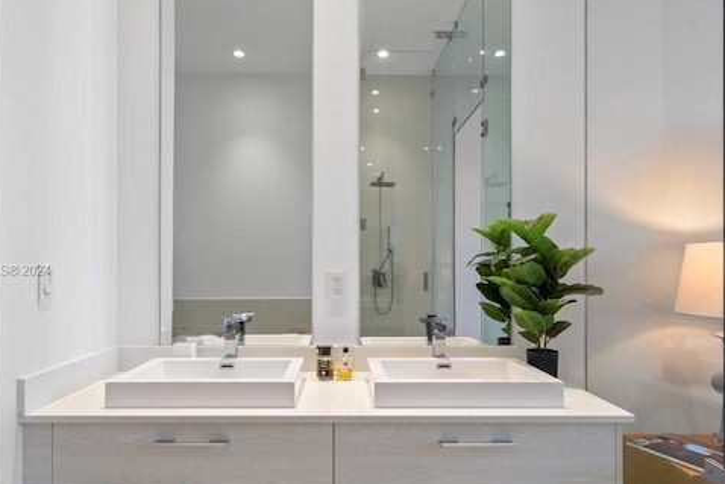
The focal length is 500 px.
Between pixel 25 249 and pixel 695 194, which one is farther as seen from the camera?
pixel 695 194

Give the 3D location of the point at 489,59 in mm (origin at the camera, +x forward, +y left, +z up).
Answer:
(2057, -499, 716)

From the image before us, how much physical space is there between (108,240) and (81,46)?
644mm

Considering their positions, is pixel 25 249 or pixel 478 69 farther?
pixel 478 69

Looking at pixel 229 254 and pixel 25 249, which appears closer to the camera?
pixel 25 249

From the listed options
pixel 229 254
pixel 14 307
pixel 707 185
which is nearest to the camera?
pixel 14 307

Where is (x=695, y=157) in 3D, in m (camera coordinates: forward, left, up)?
(1.53, -0.98, 0.25)

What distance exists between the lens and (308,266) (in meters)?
1.93

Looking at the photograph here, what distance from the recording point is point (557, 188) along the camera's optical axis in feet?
6.35

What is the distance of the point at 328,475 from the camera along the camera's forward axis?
1.25m

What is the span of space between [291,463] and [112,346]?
3.09ft

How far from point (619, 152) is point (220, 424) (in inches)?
64.8

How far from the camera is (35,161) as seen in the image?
132 cm

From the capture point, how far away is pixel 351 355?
1.86m

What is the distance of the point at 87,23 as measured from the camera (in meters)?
1.65

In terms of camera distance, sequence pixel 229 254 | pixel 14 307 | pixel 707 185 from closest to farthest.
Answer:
1. pixel 14 307
2. pixel 707 185
3. pixel 229 254

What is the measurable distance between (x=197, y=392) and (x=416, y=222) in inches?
40.7

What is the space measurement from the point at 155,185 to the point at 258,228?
1.39 ft

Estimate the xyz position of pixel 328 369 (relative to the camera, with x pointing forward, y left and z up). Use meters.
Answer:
(1.73, 0.12, -0.45)

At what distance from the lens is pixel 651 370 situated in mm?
1731

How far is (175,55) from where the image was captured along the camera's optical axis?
1.94 meters

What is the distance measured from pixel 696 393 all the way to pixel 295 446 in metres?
1.20

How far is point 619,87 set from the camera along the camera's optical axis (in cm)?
189
